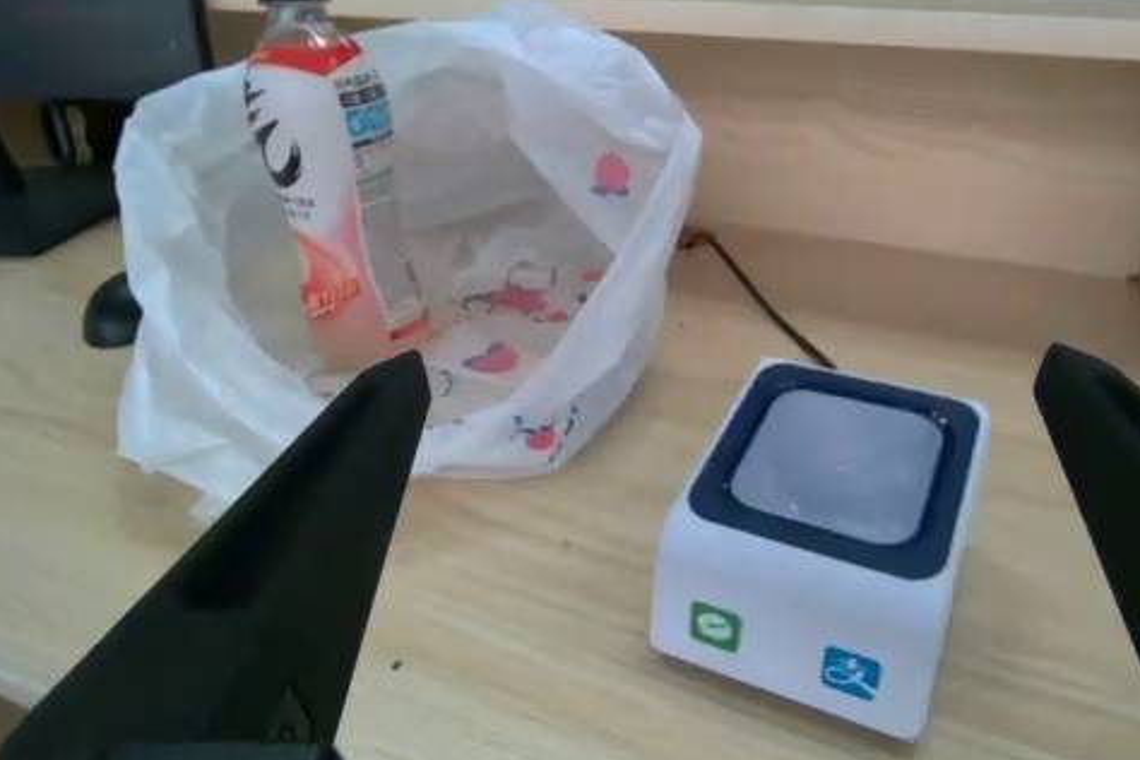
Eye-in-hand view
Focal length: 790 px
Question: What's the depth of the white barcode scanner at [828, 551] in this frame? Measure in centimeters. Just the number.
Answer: 25.6

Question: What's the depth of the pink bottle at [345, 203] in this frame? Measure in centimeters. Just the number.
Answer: 40.6

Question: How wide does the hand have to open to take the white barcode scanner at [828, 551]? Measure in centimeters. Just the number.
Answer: 9.6

